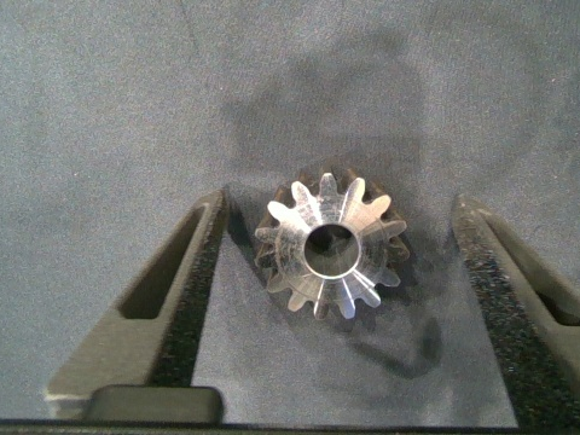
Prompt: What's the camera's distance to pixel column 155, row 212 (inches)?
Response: Around 5.3 in

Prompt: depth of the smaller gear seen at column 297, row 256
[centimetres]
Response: Around 10.6 cm

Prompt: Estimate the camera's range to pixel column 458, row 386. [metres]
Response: Around 0.143 m

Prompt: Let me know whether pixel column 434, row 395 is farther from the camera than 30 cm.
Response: No

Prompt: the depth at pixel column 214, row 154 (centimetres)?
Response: Around 12.7 cm

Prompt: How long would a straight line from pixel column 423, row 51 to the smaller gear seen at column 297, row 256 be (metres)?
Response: Around 0.073 m

